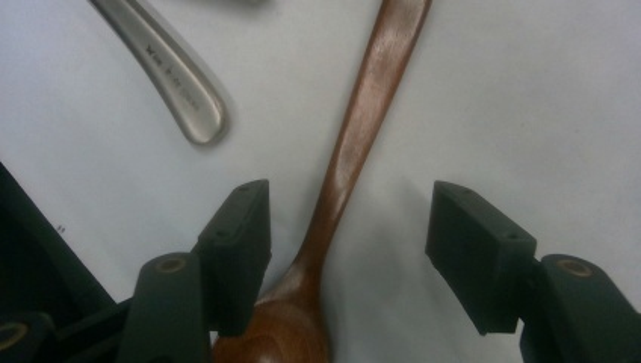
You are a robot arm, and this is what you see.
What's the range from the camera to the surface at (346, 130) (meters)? 0.111 m
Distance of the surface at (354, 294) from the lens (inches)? 4.6 in
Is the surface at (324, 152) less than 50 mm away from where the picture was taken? no
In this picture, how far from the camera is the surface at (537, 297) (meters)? 0.064 m
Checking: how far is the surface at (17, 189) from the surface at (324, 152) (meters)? 0.117 m
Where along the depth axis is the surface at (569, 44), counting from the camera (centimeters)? 11.2 cm
